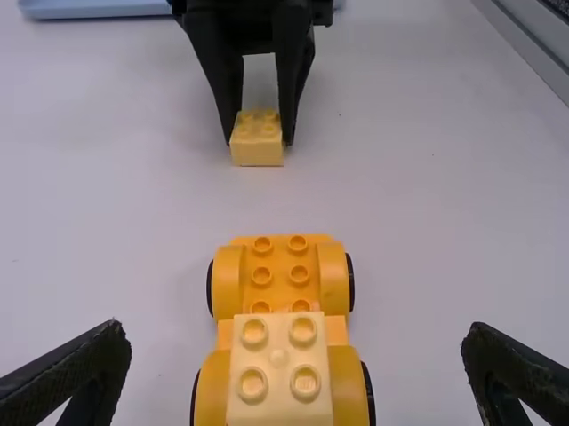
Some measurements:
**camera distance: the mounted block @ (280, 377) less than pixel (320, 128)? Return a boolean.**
true

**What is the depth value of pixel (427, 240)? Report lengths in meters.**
0.187 meters

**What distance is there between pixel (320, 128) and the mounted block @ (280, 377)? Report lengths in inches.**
7.3 inches

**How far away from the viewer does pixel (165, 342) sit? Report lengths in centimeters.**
15.5 centimeters

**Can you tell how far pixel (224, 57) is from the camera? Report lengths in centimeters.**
20.8 centimeters

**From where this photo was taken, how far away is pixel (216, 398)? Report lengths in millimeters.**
108 millimeters

